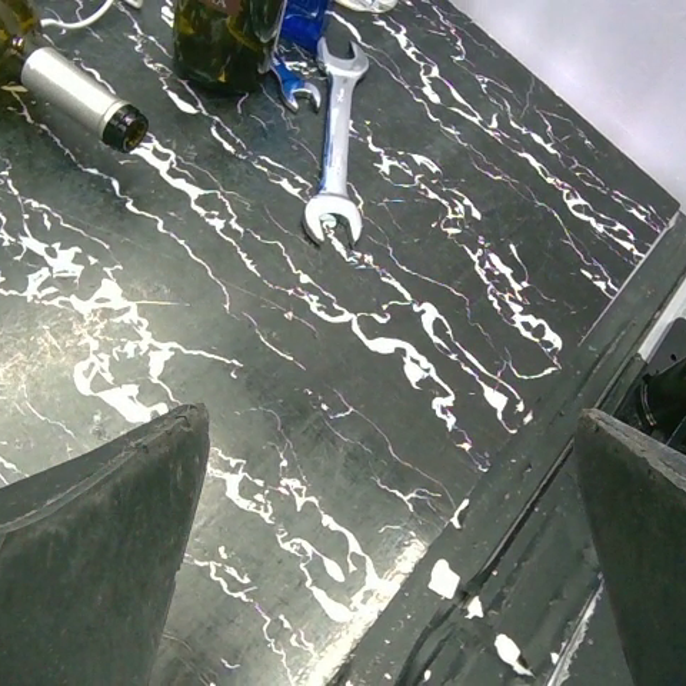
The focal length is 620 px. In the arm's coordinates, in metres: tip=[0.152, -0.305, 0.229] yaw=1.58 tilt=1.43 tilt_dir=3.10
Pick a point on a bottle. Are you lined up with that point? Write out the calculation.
Bottle: at (226, 29)
Spot straight below the gripper: (243, 581)
Gap right in the image ≈ -0.070 m
Gap up in the image ≈ 0.345 m
Image right, in the arm's axes = (cos(yaw), sin(yaw)) = (cos(1.58), sin(1.58)) = (-0.009, 1.000)
Image up, in the arm's axes = (-sin(yaw), cos(yaw)) = (-1.000, -0.009)
Move = gap right · image right + gap up · image up = -0.070 · (-0.009, 1.000) + 0.345 · (-1.000, -0.009) = (-0.344, -0.073) m
Target = tip + move = (0.152, -0.305) + (-0.344, -0.073) = (-0.192, -0.378) m
Length of the move = √((-0.344)² + (-0.073)²) = 0.352 m
Lined up (within 0.02 m)? 0.352 ≥ 0.02, so no
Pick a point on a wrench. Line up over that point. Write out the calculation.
Wrench: at (332, 206)
Spot straight below the gripper: (243, 581)
Gap right in the image ≈ 0.027 m
Gap up in the image ≈ 0.259 m
Image right, in the arm's axes = (cos(yaw), sin(yaw)) = (cos(1.58), sin(1.58)) = (-0.009, 1.000)
Image up, in the arm's axes = (-sin(yaw), cos(yaw)) = (-1.000, -0.009)
Move = gap right · image right + gap up · image up = 0.027 · (-0.009, 1.000) + 0.259 · (-1.000, -0.009) = (-0.259, 0.025) m
Target = tip + move = (0.152, -0.305) + (-0.259, 0.025) = (-0.107, -0.280) m
Length of the move = √((-0.259)² + 0.025²) = 0.260 m
Lined up to begin with (within 0.02 m)? 0.260 ≥ 0.02, so no
